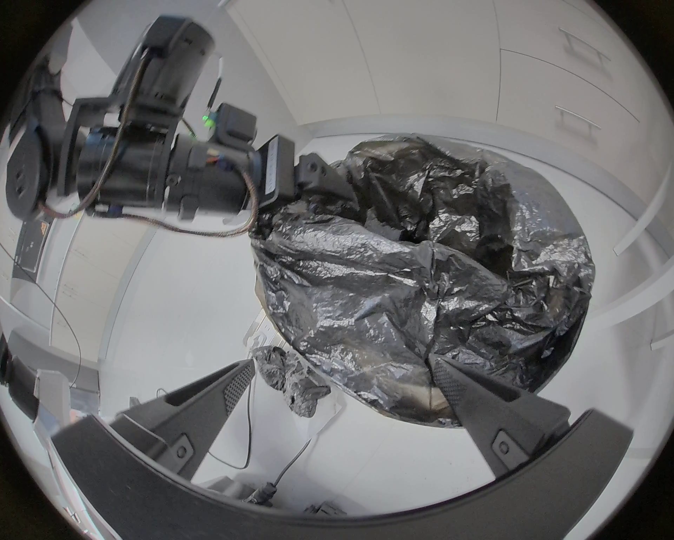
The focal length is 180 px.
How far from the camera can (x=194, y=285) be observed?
626mm

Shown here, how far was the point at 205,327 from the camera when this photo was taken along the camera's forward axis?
1.641 feet

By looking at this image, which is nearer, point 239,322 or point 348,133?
point 239,322

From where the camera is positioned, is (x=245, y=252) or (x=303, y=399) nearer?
(x=303, y=399)

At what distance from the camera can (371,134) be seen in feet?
2.155

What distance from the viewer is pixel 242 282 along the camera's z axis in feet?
1.695

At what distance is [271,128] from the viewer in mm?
616

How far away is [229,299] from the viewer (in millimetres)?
508

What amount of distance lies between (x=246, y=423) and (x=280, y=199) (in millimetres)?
492

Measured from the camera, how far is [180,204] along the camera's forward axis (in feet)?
0.285

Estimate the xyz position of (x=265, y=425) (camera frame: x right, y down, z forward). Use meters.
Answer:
(-0.157, 0.337, 0.303)

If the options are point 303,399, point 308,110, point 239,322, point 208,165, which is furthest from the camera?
point 308,110

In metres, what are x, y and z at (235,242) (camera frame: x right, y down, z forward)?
(-0.388, -0.109, 0.629)

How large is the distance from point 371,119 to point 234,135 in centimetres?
71.5

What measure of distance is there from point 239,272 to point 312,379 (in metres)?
0.423

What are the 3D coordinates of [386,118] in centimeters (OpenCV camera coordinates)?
(18.5, -57.6, 54.7)

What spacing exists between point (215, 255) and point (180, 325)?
323mm

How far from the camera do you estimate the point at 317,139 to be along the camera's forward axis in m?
0.799

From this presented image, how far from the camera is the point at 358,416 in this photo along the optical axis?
26.6cm

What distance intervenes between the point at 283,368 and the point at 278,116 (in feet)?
2.966

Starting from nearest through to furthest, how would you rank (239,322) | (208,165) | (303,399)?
(208,165) → (303,399) → (239,322)

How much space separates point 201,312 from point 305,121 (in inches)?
35.29
